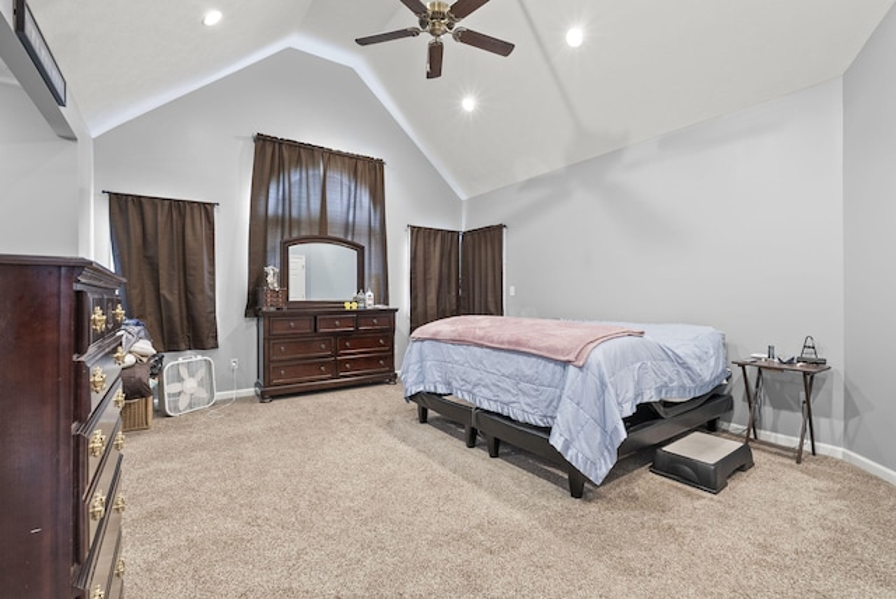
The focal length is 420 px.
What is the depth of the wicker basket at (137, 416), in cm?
353.5
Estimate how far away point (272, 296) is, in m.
4.703
